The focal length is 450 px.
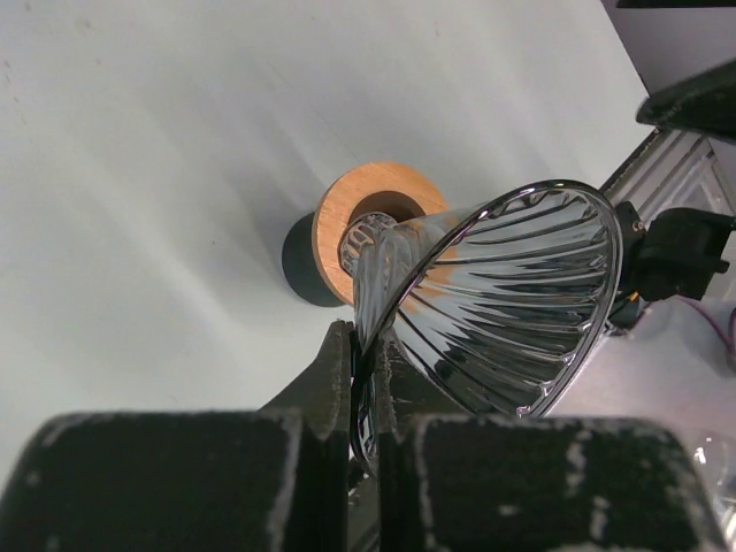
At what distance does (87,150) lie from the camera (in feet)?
1.131

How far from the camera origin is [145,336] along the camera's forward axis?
1.175ft

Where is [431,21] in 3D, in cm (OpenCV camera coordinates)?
(6.4, -27.7, 47.8)

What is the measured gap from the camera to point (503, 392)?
0.179 meters

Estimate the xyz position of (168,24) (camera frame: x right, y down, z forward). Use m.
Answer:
(-0.170, -0.212, 0.371)

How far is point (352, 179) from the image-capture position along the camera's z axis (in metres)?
0.283

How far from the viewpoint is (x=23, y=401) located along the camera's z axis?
324 mm

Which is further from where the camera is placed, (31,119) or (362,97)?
(362,97)

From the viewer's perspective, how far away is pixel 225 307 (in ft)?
1.260

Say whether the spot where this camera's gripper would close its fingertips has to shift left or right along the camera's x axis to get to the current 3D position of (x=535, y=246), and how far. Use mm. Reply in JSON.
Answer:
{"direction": "right", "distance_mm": 62}

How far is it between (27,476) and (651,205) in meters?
0.723

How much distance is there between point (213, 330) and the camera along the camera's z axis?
1.246 feet

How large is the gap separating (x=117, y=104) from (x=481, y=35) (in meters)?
0.384

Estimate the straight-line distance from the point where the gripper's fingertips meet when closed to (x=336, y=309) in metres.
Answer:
0.277

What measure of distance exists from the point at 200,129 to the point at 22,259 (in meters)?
0.167

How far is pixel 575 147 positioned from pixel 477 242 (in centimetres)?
48.0

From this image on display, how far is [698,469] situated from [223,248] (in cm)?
71.6

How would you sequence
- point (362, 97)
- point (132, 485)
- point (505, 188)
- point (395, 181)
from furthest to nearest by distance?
point (505, 188), point (362, 97), point (395, 181), point (132, 485)

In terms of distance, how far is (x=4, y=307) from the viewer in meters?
0.321

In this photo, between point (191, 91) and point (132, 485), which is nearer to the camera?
point (132, 485)

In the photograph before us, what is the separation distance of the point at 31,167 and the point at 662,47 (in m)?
0.758

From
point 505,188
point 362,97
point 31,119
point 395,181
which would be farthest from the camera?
point 505,188

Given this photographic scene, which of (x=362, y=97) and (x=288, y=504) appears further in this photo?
(x=362, y=97)

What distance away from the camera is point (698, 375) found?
651mm

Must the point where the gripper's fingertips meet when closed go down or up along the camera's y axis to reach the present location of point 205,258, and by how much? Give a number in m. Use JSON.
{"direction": "up", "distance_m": 0.036}

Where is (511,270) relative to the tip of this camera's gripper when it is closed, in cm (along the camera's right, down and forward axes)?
(5.5, -2.1, 2.1)

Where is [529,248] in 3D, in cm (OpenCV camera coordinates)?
(5.8, -1.1, 16.6)
